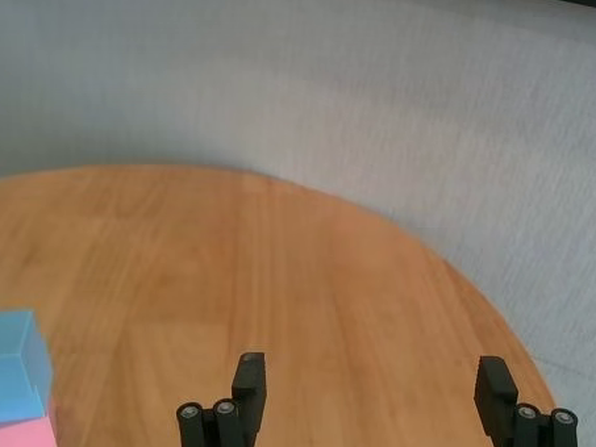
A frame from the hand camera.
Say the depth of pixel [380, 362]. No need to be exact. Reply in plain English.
It's 37 cm away.

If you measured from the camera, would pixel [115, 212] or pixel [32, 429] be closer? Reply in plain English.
Pixel [32, 429] is closest.

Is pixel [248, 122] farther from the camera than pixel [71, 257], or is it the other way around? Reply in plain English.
I think pixel [248, 122].

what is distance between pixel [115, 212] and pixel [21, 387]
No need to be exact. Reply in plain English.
It comes to 26 cm.

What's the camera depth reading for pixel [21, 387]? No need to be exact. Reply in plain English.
It's roughly 27 cm from the lens.

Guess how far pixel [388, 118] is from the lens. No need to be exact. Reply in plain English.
Close to 50 cm.

